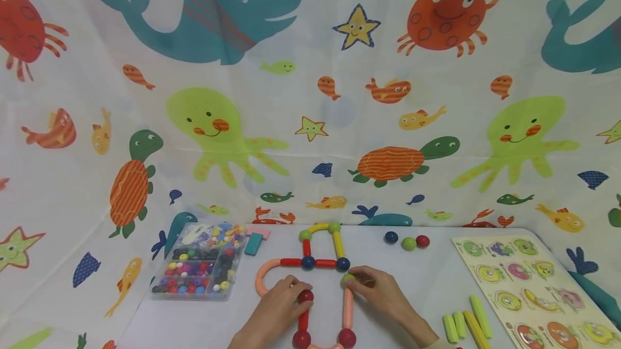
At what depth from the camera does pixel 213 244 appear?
627 mm

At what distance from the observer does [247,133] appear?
0.492 metres

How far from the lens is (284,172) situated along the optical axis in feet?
1.879

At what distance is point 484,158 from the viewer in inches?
20.89

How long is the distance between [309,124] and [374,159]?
176 mm

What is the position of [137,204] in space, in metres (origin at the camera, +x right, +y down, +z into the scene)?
(-0.344, 0.067, 0.486)

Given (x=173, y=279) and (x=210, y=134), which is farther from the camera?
(x=173, y=279)

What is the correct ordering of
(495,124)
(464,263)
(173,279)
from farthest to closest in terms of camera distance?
(464,263)
(173,279)
(495,124)

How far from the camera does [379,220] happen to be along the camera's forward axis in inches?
27.28

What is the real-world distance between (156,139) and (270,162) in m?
0.240

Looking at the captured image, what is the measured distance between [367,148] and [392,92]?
13.2 centimetres

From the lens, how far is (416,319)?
1.403 feet

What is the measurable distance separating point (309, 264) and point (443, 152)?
1.379ft

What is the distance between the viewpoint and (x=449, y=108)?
453mm

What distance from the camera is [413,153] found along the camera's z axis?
528mm

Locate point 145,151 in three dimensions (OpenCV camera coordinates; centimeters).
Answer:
(-34.2, -5.4, 50.9)

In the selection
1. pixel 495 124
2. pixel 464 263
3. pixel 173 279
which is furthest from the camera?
pixel 464 263

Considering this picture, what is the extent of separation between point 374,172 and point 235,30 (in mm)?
403

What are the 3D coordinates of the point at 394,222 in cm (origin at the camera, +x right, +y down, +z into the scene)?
(24.4, 15.4, 70.1)

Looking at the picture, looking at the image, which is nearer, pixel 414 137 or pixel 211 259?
pixel 414 137

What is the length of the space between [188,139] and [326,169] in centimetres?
30.2

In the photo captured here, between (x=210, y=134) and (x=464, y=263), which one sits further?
(x=464, y=263)

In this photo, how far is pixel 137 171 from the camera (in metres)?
0.492
